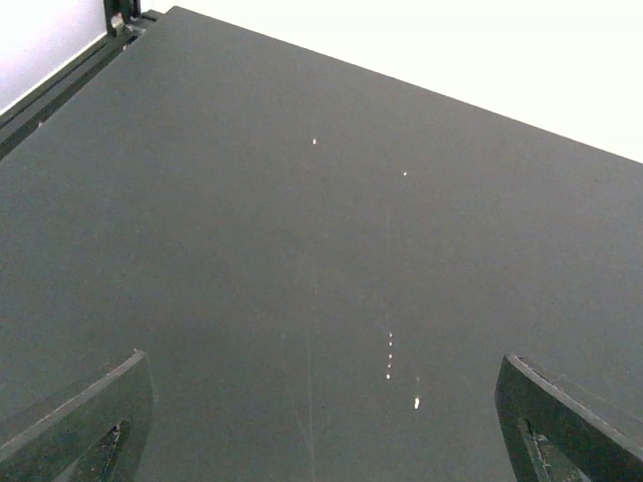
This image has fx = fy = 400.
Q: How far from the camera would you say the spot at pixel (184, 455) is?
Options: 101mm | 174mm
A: 174mm
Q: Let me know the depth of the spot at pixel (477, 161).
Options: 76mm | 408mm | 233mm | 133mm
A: 408mm
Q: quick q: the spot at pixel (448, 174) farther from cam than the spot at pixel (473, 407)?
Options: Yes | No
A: Yes
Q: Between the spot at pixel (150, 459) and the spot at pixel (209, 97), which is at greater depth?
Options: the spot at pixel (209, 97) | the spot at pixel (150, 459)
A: the spot at pixel (209, 97)
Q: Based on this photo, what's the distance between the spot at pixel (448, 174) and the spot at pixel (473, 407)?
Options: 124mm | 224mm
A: 224mm
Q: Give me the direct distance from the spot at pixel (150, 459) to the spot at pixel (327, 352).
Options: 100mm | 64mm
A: 100mm
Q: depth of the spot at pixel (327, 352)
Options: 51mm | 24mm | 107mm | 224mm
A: 224mm
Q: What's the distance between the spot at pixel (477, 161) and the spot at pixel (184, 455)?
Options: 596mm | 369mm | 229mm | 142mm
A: 369mm
